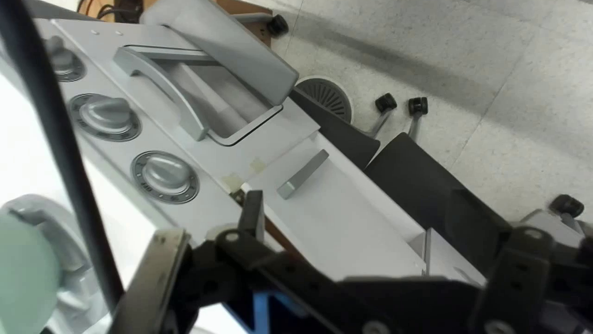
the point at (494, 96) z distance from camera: 93.7 cm.
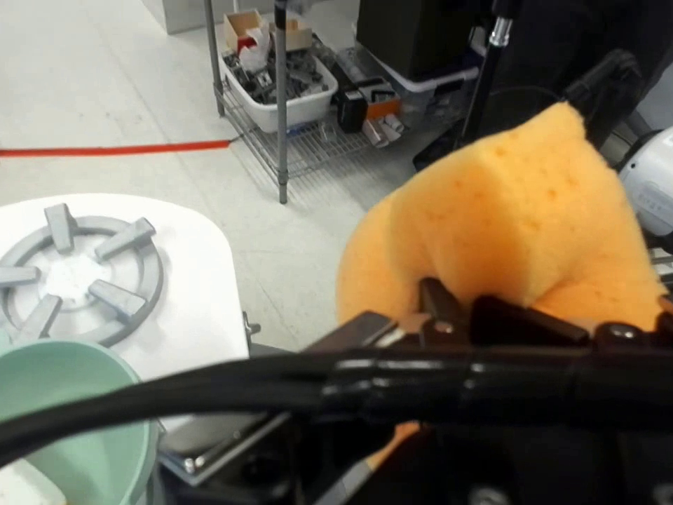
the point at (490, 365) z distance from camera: 8.6 cm.
